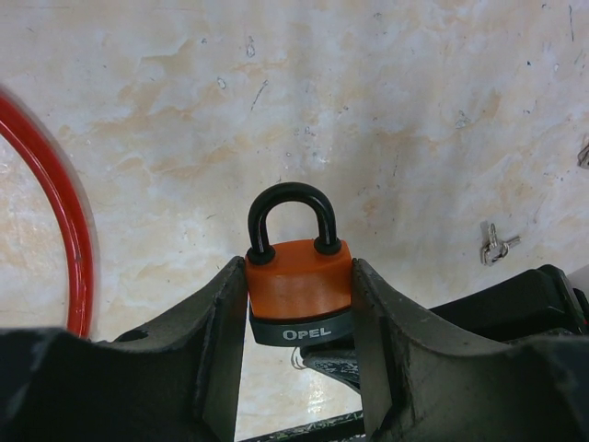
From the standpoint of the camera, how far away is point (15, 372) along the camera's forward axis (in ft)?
0.107

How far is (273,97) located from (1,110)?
0.137 meters

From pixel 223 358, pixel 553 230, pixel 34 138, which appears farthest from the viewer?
pixel 553 230

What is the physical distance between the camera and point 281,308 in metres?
0.146

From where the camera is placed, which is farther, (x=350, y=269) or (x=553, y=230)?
(x=553, y=230)

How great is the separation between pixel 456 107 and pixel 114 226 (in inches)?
9.34

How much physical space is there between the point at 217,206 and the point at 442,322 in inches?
6.74

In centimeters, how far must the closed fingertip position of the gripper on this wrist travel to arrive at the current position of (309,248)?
1.0

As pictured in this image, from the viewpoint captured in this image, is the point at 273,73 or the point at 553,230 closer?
the point at 273,73

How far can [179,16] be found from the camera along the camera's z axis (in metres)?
0.185

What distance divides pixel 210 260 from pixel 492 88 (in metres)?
0.230

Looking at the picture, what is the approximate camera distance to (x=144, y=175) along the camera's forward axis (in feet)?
0.685

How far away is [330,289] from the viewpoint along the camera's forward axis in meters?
0.146

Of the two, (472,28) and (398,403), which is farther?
(472,28)

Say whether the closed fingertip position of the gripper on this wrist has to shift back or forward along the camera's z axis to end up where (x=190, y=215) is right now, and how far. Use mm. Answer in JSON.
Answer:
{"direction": "forward", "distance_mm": 76}

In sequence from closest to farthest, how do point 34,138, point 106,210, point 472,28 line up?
1. point 34,138
2. point 106,210
3. point 472,28

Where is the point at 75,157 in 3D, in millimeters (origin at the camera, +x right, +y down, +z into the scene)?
(-123, -35, 195)

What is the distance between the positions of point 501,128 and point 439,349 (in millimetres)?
261

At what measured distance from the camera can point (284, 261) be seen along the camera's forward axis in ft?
0.486

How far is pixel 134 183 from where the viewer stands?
0.686 feet

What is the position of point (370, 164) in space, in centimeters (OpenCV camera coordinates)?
(4.9, -3.9, 24.7)

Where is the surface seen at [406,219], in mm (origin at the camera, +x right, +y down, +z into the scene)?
(81, -1, 273)

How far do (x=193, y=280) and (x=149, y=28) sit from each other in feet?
0.497

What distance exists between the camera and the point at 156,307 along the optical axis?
24.2 centimetres

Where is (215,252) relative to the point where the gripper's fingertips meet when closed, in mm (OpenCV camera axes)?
(-56, 2, 90)

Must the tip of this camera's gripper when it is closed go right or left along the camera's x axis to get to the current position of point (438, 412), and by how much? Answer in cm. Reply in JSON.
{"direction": "right", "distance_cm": 2.2}

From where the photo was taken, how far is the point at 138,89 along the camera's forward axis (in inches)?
7.55
